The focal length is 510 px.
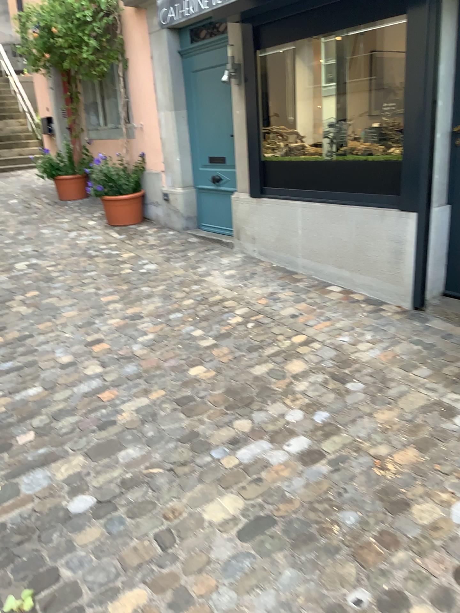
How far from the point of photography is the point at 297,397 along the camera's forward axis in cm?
257

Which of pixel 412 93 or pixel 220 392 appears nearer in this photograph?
pixel 220 392

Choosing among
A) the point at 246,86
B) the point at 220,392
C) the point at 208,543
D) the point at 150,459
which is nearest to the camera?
the point at 208,543

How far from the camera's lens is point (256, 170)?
15.0 ft

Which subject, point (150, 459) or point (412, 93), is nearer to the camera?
point (150, 459)

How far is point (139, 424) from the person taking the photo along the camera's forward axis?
2428mm

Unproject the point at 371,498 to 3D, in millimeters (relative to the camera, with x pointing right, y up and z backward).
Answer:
(530, -739, -1907)

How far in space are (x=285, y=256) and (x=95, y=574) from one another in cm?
313

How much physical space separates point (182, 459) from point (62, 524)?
1.73 feet

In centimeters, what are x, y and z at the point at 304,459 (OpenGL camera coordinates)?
(31, -67, -213)

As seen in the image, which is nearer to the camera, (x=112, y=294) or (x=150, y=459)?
(x=150, y=459)

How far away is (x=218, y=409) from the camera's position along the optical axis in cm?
250

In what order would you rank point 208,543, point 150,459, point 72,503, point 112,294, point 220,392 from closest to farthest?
point 208,543 < point 72,503 < point 150,459 < point 220,392 < point 112,294

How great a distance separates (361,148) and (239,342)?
176 centimetres

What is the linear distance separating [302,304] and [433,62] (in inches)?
67.8

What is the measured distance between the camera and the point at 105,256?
4.94 m

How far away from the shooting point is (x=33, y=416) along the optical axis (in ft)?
8.32

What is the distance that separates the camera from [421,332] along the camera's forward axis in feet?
10.4

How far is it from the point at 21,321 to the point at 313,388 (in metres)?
2.17

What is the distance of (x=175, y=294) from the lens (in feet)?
12.9

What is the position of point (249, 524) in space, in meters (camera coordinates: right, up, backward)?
(0.07, -0.80, -1.83)

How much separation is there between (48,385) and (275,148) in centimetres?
280

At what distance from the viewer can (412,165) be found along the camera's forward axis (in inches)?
127
